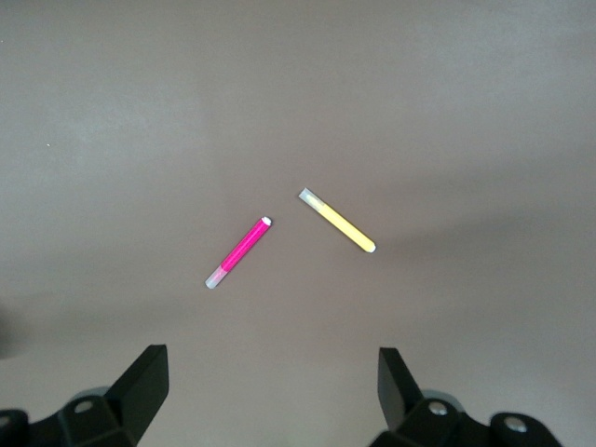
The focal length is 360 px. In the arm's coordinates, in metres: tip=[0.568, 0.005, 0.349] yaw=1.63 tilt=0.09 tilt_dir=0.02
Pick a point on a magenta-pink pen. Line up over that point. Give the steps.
Magenta-pink pen: pixel (259, 228)
Spot straight below the gripper: (290, 215)
Offset right in the picture ≈ -0.045 m
Offset up in the picture ≈ -0.017 m
Picture right, in the arm's axes = (cos(yaw), sin(yaw)) = (cos(1.63), sin(1.63)) = (-0.059, 0.998)
Picture up, in the arm's axes = (-sin(yaw), cos(yaw)) = (-0.998, -0.059)
Move = offset right × picture right + offset up × picture up = -0.045 × (-0.059, 0.998) + (-0.017) × (-0.998, -0.059) = (0.020, -0.044) m
New position = tip + move = (0.568, 0.005) + (0.020, -0.044) = (0.588, -0.039) m
Length of the move = √(0.020² + (-0.044)²) = 0.048 m
Lined up before the move (within 0.02 m)? 0.048 ≥ 0.02, so no
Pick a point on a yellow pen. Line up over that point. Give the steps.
Yellow pen: pixel (307, 196)
Spot straight below the gripper: (290, 215)
Offset right in the picture ≈ 0.024 m
Offset up in the picture ≈ 0.028 m
Picture right, in the arm's axes = (cos(yaw), sin(yaw)) = (cos(1.63), sin(1.63)) = (-0.059, 0.998)
Picture up, in the arm's axes = (-sin(yaw), cos(yaw)) = (-0.998, -0.059)
Move = offset right × picture right + offset up × picture up = 0.024 × (-0.059, 0.998) + 0.028 × (-0.998, -0.059) = (-0.029, 0.022) m
New position = tip + move = (0.568, 0.005) + (-0.029, 0.022) = (0.539, 0.027) m
Length of the move = √((-0.029)² + 0.022²) = 0.036 m
Lined up before the move (within 0.02 m)? 0.036 ≥ 0.02, so no
